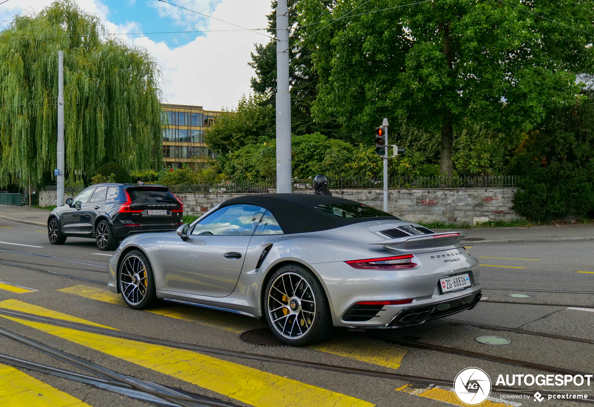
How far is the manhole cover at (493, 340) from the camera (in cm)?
475.0
